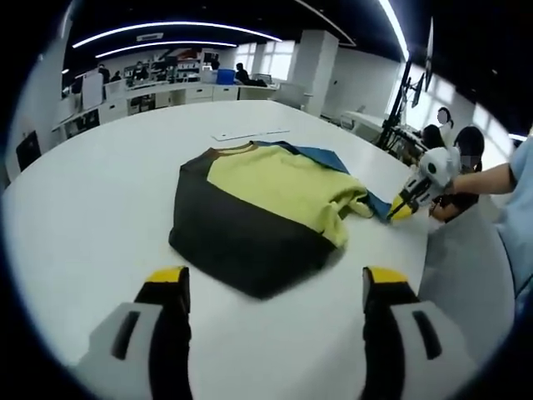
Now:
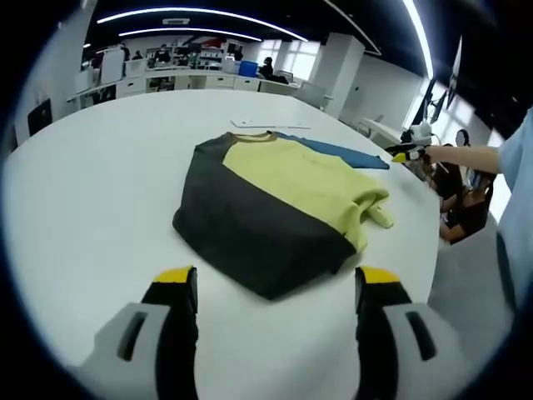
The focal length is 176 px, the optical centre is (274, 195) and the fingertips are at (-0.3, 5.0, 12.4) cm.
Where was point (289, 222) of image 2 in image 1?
[271, 227]
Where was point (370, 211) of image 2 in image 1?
[350, 205]
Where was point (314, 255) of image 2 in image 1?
[295, 254]
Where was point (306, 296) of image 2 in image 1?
[295, 292]
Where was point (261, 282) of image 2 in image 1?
[250, 283]
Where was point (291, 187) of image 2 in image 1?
[271, 195]
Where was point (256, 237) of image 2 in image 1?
[242, 245]
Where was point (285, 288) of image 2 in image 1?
[273, 287]
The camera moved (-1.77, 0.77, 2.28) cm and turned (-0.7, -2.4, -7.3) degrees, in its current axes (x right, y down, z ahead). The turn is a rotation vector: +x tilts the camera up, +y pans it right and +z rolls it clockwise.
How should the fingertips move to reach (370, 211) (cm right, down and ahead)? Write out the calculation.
Match in image 1: (350, 205)
Lens distortion: too large to triangulate
Depth by eye ≈ 27.9 cm
Right of the camera ≈ 17.1 cm
Down from the camera ≈ 2.7 cm
From the fingertips = (right, down, depth) - fingertips = (17.1, 2.7, 27.9) - (-0.3, 5.0, 12.4) = (17.4, -2.3, 15.5) cm
If I closed now, would that point be between the fingertips? no
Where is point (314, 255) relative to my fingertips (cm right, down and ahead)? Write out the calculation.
Match in image 1: (295, 254)
Lens distortion: too large to triangulate
Depth by eye ≈ 17.1 cm
Right of the camera ≈ 4.1 cm
Down from the camera ≈ 6.1 cm
From the fingertips = (right, down, depth) - fingertips = (4.1, 6.1, 17.1) - (-0.3, 5.0, 12.4) = (4.4, 1.1, 4.7) cm
If I closed now, would that point be between the fingertips? no
